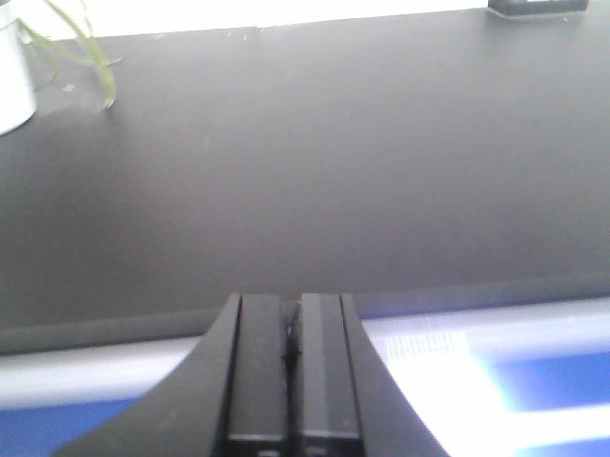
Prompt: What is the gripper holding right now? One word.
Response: Nothing

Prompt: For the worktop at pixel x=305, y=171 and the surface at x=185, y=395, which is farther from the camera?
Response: the worktop at pixel x=305, y=171

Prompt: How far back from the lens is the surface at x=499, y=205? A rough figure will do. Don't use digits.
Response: thirty-six centimetres

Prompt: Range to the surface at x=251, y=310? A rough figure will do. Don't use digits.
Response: eleven centimetres

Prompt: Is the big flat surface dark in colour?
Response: Yes, dark grey

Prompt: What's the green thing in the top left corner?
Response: a trailing plant stem

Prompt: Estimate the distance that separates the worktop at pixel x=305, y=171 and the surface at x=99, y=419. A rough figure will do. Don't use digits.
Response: twenty-five centimetres

